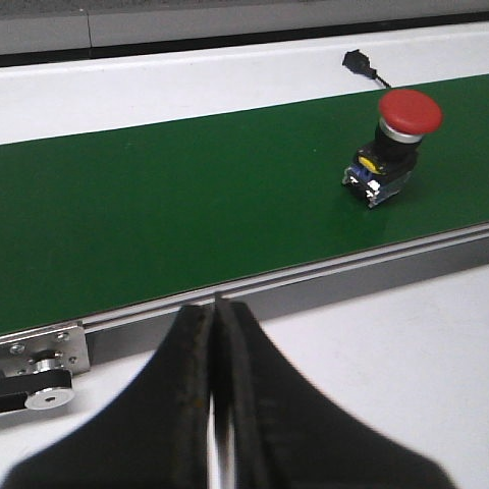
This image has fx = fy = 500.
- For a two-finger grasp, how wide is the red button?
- 1.4 inches
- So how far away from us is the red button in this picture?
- 11.5 inches
